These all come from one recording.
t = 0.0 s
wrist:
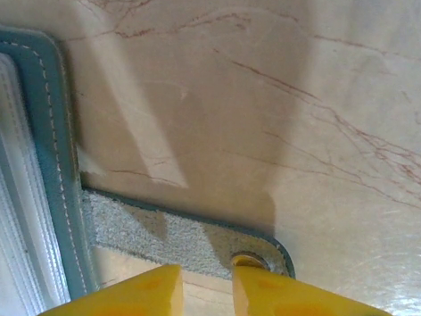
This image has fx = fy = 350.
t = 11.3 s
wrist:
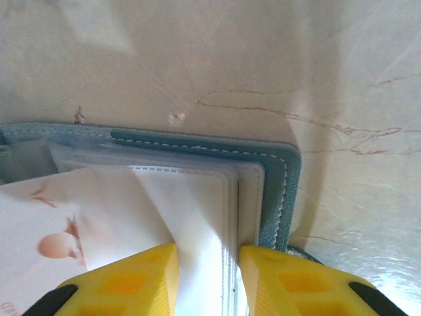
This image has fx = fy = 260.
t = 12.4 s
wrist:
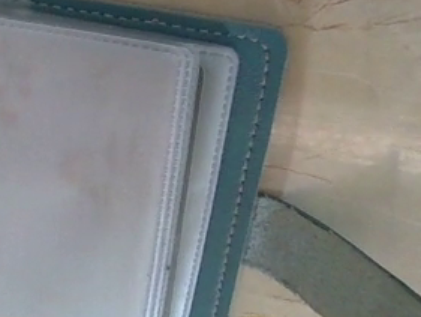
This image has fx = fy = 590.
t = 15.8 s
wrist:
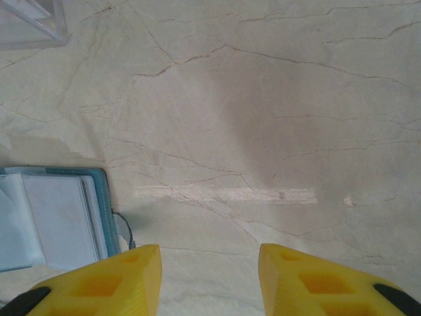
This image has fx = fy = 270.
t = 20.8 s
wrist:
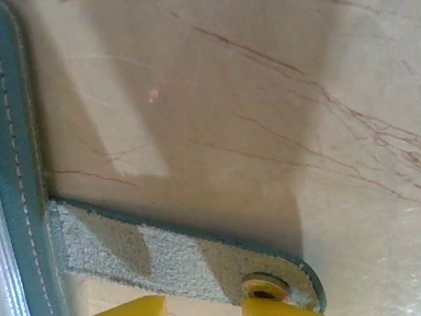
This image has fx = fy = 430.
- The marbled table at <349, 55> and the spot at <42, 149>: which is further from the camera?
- The spot at <42, 149>
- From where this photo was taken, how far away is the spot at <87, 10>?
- 6.8cm
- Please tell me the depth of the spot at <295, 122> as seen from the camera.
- 7.0cm
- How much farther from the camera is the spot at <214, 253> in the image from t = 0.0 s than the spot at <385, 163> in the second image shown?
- 2.7cm
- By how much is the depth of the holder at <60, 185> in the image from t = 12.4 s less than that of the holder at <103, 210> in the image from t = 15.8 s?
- 8.6cm
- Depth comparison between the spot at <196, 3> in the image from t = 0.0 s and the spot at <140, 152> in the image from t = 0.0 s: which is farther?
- The spot at <140, 152> in the image from t = 0.0 s
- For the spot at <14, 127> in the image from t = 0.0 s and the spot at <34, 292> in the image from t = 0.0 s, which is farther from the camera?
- The spot at <34, 292> in the image from t = 0.0 s
